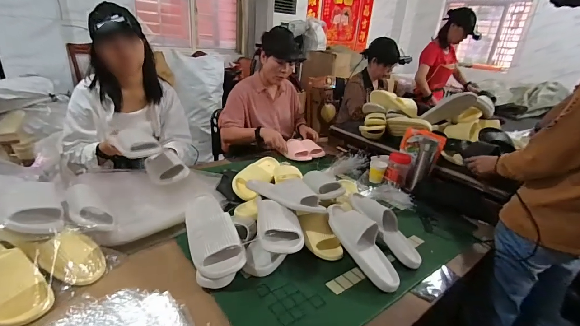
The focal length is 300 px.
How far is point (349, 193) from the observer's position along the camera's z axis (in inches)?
38.33

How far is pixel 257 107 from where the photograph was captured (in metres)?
1.72

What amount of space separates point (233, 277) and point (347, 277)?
28.5 centimetres

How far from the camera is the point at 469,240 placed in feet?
3.33

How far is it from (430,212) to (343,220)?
543 mm

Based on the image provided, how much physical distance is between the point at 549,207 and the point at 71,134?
5.367 ft

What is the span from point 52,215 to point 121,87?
680 mm

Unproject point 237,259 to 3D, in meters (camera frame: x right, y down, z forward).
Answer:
(-0.120, 0.221, 0.681)

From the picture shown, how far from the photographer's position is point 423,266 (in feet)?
2.80

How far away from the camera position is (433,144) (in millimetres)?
1282

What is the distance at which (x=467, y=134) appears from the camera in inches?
58.61

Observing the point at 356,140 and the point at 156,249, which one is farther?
the point at 356,140

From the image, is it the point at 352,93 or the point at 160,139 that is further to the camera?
the point at 352,93

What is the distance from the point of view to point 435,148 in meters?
1.31

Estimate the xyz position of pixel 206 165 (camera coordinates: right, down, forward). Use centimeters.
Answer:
(-37.4, 1.3, 133.1)

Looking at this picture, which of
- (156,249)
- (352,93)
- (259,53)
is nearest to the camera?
(156,249)

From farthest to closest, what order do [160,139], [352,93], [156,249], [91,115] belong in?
1. [352,93]
2. [160,139]
3. [91,115]
4. [156,249]

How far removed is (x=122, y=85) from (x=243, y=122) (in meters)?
0.67

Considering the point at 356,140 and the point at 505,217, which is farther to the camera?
the point at 356,140

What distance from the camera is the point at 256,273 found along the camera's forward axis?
70.7cm

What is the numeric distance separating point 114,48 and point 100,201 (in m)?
0.64

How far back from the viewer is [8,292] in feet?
1.85

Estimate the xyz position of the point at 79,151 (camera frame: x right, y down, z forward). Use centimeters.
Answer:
(-82.0, -4.7, 116.4)
